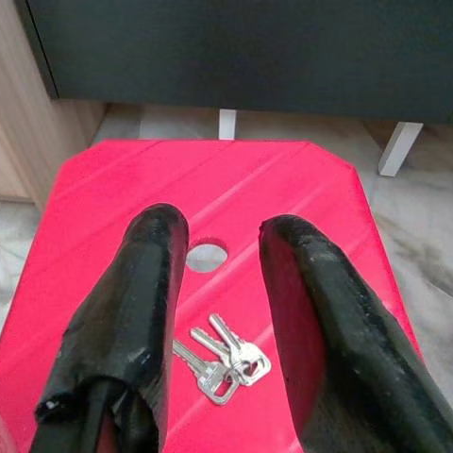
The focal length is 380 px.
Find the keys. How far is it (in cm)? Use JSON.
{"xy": [222, 361], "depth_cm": 22.1}
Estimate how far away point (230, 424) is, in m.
0.201
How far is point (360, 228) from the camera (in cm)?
28.6
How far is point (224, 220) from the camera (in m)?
0.291
